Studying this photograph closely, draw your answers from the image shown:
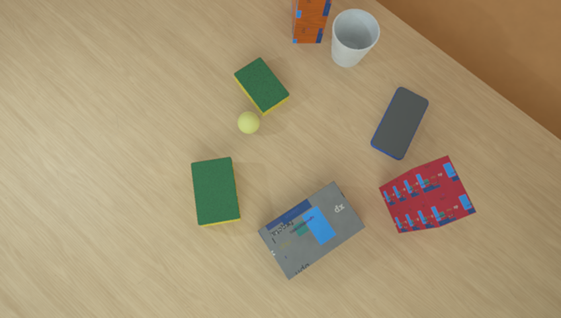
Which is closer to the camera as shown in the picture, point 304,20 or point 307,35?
point 304,20

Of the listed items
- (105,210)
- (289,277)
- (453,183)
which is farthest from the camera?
(105,210)

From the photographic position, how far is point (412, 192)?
22.61 inches

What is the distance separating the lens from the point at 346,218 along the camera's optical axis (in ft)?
2.144

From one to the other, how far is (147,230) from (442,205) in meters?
0.504

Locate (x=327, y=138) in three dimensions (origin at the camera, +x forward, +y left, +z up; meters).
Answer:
(0.730, -0.093, 0.040)

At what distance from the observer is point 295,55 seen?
0.773 metres

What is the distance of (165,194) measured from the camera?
687 millimetres

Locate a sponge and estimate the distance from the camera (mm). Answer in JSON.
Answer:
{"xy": [215, 191], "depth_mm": 652}

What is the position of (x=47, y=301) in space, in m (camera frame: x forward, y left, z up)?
(0.632, 0.402, -0.246)

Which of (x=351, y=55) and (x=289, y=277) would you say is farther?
(x=351, y=55)

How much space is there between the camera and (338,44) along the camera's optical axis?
69.2 cm

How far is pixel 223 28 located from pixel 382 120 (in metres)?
0.388

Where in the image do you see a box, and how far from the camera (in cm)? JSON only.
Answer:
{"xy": [311, 230], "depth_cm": 64.5}

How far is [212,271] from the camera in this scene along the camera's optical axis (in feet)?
2.154

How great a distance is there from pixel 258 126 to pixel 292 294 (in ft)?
1.031

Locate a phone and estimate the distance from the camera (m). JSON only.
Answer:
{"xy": [399, 123], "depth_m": 0.736}

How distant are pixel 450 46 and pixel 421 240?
57.9cm

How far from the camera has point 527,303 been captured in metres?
0.668

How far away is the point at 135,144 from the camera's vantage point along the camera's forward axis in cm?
70.8

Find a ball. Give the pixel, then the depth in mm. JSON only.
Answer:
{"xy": [248, 122], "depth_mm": 687}
